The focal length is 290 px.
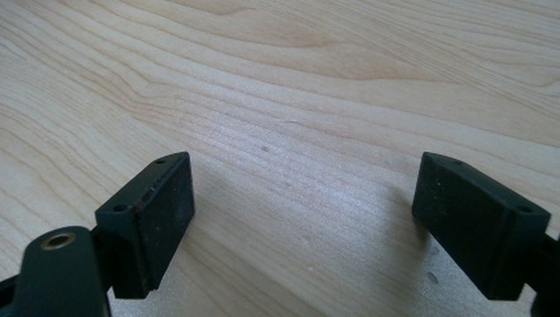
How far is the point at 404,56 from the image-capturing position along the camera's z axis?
134 mm

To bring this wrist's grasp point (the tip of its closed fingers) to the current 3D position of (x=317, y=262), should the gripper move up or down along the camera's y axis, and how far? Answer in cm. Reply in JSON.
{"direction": "down", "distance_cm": 2.5}

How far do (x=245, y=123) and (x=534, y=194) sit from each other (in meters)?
0.11

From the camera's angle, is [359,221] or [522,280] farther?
[359,221]

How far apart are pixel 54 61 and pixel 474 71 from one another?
196 mm

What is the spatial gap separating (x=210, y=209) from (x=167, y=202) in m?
0.03

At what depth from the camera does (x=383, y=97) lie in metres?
0.12

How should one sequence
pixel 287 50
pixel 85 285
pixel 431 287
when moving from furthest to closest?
pixel 287 50
pixel 431 287
pixel 85 285

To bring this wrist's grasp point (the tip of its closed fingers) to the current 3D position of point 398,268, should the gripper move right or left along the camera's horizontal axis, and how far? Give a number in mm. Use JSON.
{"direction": "right", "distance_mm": 29}

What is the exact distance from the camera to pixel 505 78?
0.419 ft

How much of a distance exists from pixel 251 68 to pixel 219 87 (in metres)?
0.02

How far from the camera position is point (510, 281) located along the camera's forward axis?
62 mm

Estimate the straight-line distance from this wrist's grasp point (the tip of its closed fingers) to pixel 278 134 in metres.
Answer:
0.02

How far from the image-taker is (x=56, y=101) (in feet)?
0.41

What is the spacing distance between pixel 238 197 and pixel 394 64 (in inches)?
3.68

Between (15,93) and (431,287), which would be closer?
(431,287)

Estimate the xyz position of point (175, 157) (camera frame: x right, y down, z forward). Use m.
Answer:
(-0.029, 0.000, 0.079)

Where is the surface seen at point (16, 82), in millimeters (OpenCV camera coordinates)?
(-118, -35, 128)

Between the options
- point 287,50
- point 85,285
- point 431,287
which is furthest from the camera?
point 287,50

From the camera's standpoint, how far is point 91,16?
0.490 feet

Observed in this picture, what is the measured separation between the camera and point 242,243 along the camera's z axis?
96mm

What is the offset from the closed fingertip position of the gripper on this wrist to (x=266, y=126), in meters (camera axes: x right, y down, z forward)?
(-0.014, -0.022, 0.004)

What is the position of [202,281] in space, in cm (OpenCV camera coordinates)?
(-2.4, 3.9, 9.0)

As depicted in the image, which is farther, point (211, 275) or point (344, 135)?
point (344, 135)

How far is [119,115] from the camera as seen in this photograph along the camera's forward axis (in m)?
0.12

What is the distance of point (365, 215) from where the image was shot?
100mm

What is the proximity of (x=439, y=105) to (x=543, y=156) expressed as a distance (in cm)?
4.2
